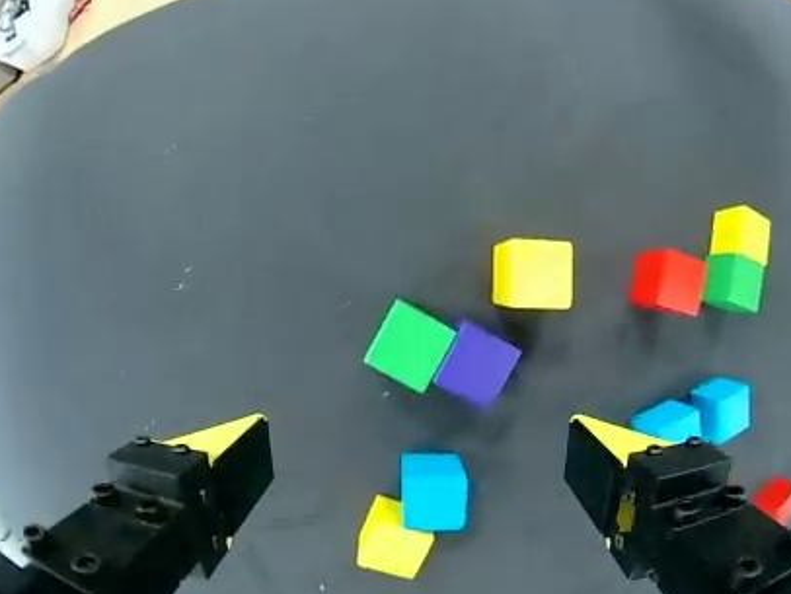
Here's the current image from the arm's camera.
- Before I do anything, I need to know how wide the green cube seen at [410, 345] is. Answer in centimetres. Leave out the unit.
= 3.0
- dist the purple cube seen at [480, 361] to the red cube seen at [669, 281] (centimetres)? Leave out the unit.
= 10.6
